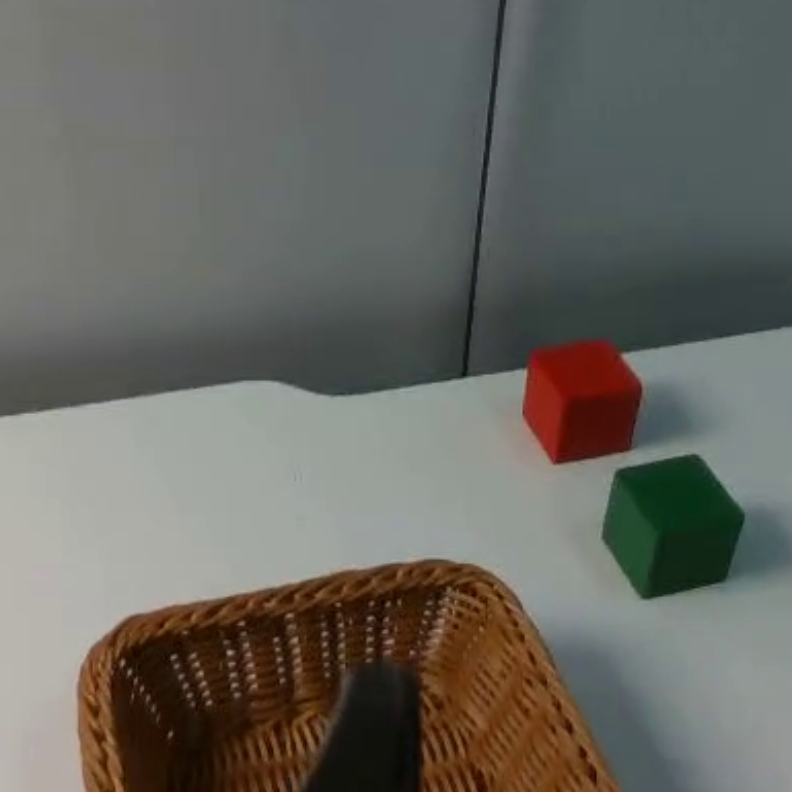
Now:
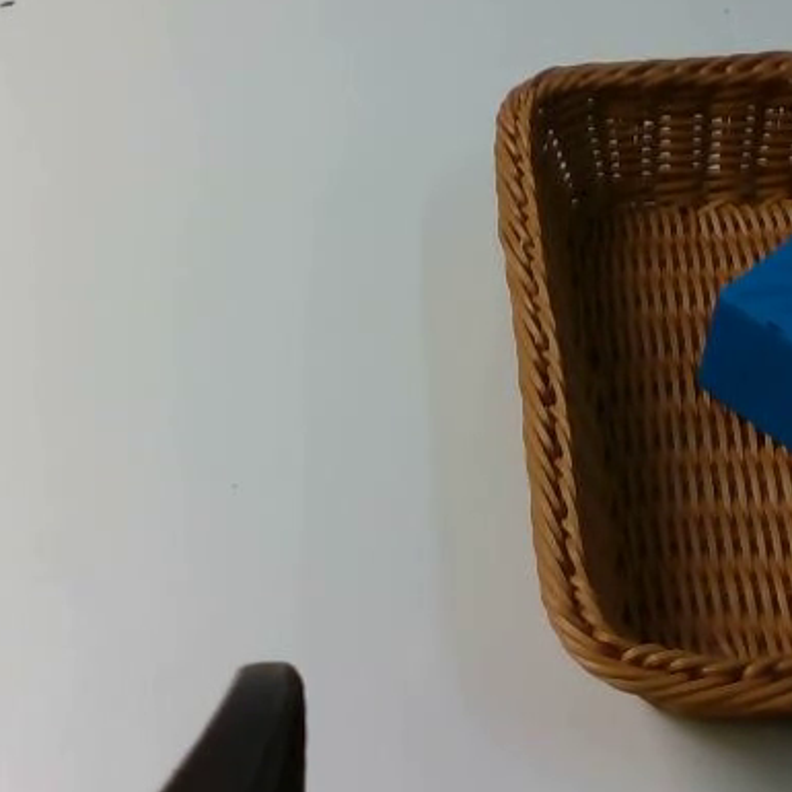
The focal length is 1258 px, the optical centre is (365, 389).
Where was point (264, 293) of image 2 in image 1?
out of view
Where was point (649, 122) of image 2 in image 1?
[231, 651]
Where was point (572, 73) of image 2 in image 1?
[150, 621]
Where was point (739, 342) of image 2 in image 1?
out of view
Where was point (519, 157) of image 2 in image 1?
[102, 734]
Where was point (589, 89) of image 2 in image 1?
[167, 636]
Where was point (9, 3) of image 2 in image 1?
out of view
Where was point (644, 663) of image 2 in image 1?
out of view
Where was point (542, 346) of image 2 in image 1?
out of view
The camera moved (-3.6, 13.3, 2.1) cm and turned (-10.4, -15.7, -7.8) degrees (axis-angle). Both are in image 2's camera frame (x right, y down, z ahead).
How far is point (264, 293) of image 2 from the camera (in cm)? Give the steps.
Same point in image 1: out of view, so can't triangulate
Depth by eye ≈ 57.1 cm
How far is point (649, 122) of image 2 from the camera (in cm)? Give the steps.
Same point in image 1: (231, 651)
Lens distortion: small
Without the rotation = (231, 651) rotated by (10.4, 15.7, 7.8) degrees = (559, 422)
Parallax in y = 422 − 122 = 300 px
Pixels from centre = 422 − 389 = 33 px
Depth = (focal length × move down − pixels from centre × move ahead) ÷ parallax = (1258 × 13.3 − 33 × 2.1) ÷ 300 = (16731.4 − 69.3) ÷ 300 = 16662.1 ÷ 300 = 55.5 cm
